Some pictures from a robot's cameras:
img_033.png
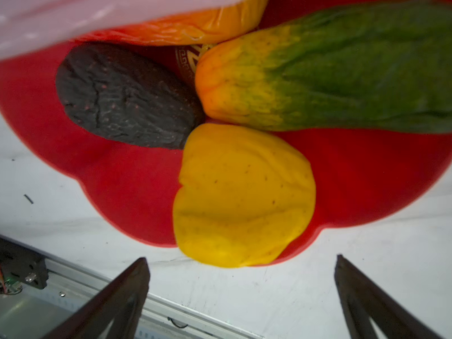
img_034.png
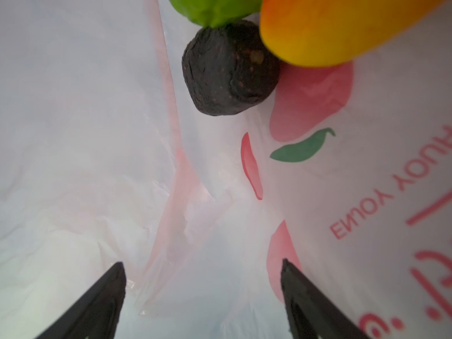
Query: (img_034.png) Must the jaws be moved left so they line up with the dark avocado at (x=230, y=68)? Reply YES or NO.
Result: NO.
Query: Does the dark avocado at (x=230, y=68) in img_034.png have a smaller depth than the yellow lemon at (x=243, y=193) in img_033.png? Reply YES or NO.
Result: NO.
